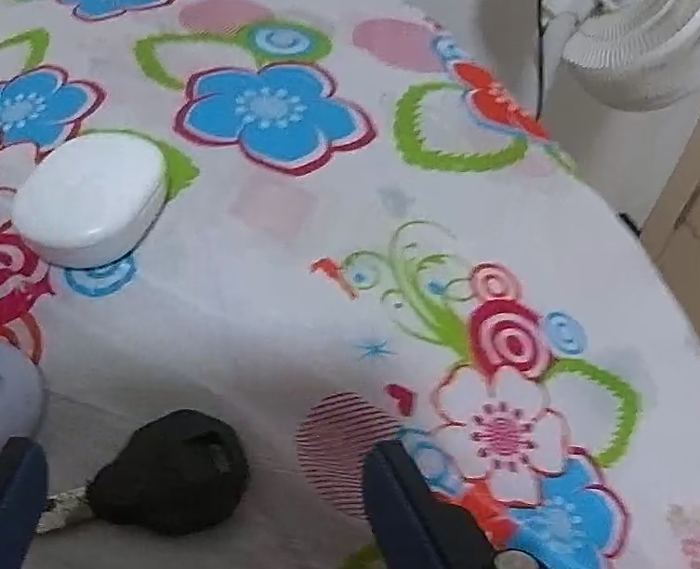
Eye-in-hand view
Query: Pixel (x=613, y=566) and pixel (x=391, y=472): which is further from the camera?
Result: pixel (x=613, y=566)
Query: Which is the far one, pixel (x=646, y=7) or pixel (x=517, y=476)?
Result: pixel (x=646, y=7)
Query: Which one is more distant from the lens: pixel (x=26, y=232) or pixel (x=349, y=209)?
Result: pixel (x=349, y=209)
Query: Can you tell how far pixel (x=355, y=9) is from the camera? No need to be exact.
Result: 12 in
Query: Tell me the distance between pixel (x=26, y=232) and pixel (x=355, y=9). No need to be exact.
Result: 9 in
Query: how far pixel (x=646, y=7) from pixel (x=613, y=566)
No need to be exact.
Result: 23 in
